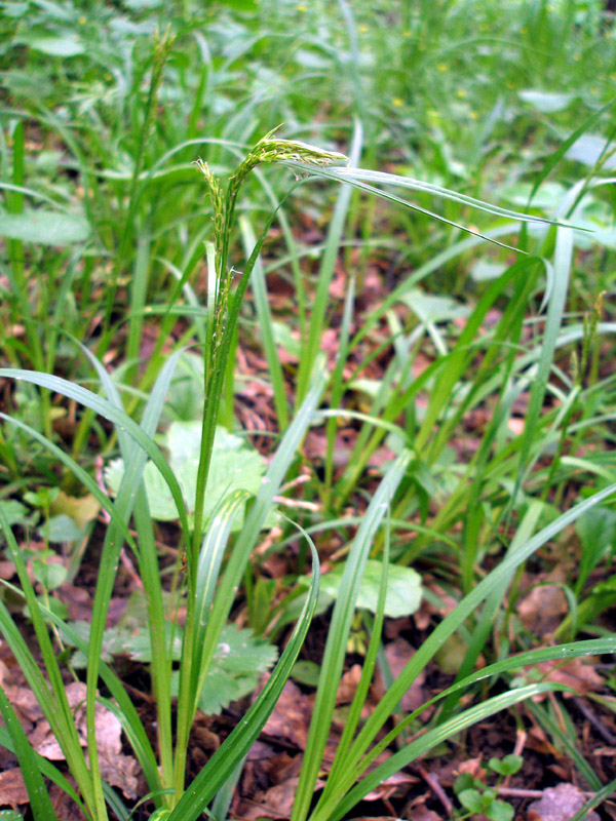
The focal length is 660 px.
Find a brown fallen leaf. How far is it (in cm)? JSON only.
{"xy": [105, 742], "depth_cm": 36.3}
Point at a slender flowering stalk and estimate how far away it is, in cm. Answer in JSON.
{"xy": [220, 365], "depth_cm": 25.3}
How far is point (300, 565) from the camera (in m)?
0.47
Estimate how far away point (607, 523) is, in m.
0.44
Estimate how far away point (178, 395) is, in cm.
51.8
